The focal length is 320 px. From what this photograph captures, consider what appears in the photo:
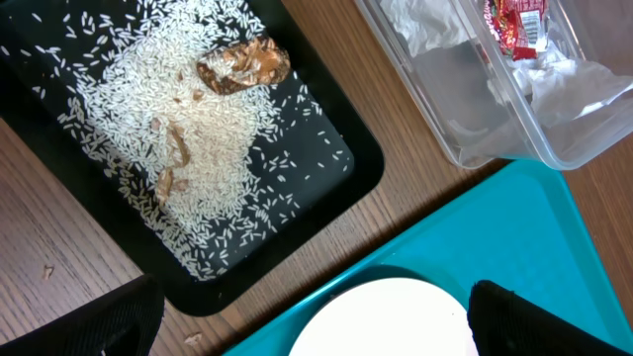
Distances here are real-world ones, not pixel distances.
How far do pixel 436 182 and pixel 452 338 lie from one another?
0.149m

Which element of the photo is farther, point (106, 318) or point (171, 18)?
point (171, 18)

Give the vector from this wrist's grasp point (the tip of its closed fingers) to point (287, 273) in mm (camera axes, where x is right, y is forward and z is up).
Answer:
(-25, 180, -47)

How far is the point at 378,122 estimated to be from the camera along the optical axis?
284 millimetres

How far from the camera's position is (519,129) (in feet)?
0.661

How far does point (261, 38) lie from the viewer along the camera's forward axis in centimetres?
24.5

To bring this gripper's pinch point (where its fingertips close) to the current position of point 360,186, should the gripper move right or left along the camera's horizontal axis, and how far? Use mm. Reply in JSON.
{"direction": "right", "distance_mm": 35}

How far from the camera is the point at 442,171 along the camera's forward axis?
300 mm

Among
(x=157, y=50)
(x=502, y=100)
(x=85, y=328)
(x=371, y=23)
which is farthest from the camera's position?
(x=371, y=23)

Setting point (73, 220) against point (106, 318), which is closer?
point (106, 318)

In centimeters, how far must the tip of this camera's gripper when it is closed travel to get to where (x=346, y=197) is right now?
16.9

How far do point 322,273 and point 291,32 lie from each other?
19.8cm

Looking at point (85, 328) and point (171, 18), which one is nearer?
point (85, 328)

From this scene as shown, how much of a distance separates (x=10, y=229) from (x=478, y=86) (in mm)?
357

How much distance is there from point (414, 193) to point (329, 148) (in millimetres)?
91

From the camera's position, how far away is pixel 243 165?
25.8cm

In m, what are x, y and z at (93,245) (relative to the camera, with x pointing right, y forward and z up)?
(-0.173, 0.245, -0.051)

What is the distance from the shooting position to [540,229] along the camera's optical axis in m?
0.326

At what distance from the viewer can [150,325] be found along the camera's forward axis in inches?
3.50

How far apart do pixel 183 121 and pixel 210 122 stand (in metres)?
0.020

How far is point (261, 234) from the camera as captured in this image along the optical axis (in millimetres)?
265

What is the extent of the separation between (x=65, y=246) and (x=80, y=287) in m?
0.033

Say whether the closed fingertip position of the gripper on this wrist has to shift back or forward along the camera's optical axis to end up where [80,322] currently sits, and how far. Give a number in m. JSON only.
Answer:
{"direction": "back", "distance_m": 0.031}

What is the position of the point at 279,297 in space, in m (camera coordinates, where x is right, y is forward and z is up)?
(-0.033, 0.275, -0.101)

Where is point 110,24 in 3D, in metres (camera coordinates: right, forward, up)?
(-0.151, 0.231, 0.113)

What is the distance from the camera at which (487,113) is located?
0.775 feet

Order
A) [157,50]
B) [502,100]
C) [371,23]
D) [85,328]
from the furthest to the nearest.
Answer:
[371,23], [157,50], [502,100], [85,328]
